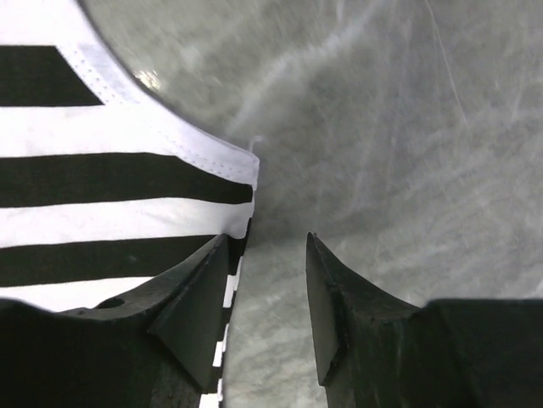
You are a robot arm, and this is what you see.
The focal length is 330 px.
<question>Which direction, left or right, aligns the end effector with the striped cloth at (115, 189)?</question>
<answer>left</answer>
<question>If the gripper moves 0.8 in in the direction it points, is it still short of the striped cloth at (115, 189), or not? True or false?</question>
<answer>False</answer>
